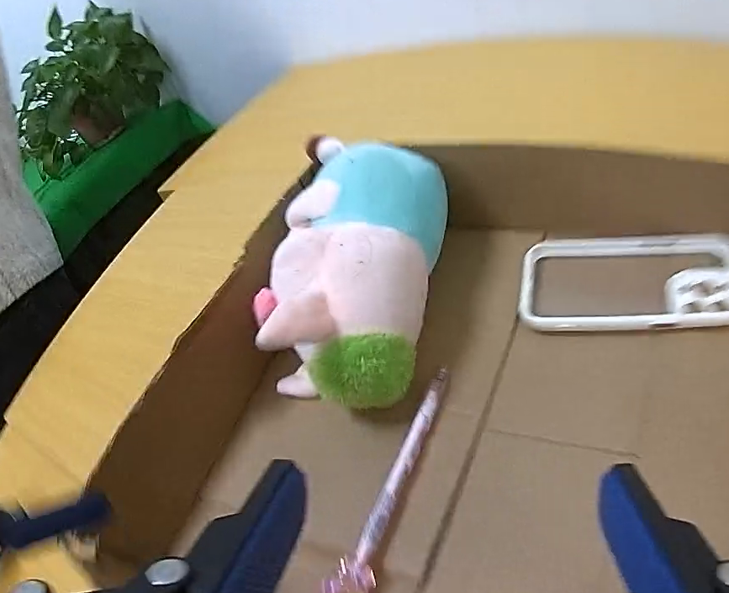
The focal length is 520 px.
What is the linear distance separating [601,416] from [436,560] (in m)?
0.120

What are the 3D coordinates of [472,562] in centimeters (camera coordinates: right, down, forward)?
(5.1, 13.3, 23.1)

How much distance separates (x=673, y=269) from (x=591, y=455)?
0.146m

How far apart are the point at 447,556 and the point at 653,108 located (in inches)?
18.92

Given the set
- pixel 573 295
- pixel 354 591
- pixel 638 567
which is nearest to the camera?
pixel 638 567

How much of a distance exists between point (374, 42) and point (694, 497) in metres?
0.849

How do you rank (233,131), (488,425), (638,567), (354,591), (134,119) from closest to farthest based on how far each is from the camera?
(638,567) → (354,591) → (488,425) → (233,131) → (134,119)

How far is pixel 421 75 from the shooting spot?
2.268ft

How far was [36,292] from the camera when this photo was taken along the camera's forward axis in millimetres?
696

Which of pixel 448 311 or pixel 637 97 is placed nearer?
pixel 448 311

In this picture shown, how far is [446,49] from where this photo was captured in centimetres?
74.8

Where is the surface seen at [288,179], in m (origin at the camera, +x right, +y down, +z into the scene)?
(-0.090, -0.135, 0.590)

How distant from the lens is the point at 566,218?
354mm

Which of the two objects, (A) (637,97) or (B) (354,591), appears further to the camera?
(A) (637,97)

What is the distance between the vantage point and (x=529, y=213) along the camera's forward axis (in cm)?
36.6

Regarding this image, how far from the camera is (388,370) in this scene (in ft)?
0.980

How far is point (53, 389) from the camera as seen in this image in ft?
1.604

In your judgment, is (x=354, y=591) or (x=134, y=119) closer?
(x=354, y=591)

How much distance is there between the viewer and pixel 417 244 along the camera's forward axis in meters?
0.329

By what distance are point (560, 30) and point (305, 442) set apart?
691 mm

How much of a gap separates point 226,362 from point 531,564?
23.8 centimetres

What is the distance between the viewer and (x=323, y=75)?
83.6 cm

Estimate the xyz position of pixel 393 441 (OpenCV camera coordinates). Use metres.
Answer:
(0.016, 0.085, 0.297)
